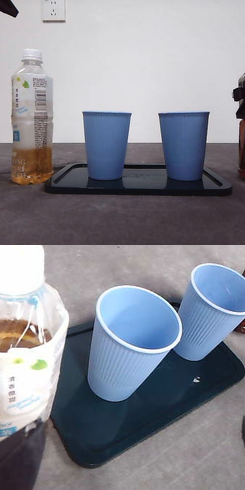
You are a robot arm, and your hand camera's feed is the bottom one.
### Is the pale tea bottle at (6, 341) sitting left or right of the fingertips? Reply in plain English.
The pale tea bottle at (6, 341) lies to the gripper's left.

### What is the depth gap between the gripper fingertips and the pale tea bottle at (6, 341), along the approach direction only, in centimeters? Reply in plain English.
Along the tool axis, the pale tea bottle at (6, 341) sits beyond the tool tip by 5.4 centimeters.

